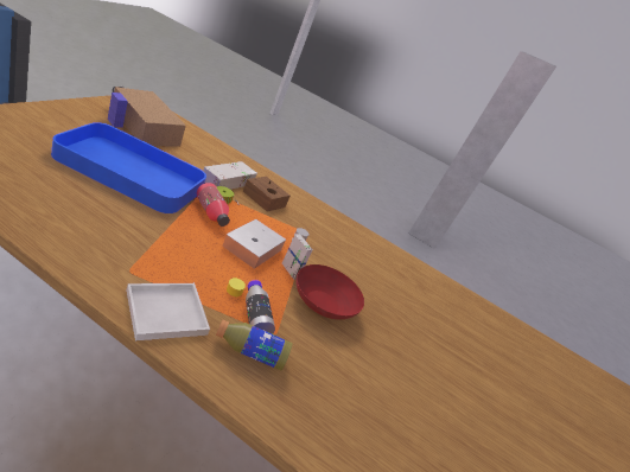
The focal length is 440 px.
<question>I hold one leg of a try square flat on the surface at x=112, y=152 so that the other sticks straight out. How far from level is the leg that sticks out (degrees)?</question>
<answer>~90°</answer>
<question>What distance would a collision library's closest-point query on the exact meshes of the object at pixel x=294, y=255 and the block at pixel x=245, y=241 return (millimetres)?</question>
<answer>~30 millimeters</answer>
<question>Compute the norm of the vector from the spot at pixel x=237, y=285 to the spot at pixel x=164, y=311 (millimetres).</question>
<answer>~167 millimeters</answer>
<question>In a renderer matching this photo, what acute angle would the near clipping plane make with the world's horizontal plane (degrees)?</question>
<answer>~61°</answer>
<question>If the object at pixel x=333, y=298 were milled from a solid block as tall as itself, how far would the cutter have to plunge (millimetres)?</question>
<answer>~45 millimeters</answer>
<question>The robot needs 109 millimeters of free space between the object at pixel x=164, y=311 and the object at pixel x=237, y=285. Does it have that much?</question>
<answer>no</answer>
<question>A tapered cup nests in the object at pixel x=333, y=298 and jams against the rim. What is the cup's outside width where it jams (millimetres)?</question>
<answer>~162 millimeters</answer>
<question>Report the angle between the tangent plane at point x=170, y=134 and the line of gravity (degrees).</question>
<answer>~0°</answer>
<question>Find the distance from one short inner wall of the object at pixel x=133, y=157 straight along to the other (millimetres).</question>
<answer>~346 millimeters</answer>
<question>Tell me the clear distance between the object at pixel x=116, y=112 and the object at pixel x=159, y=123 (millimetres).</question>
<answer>~13 millimeters</answer>
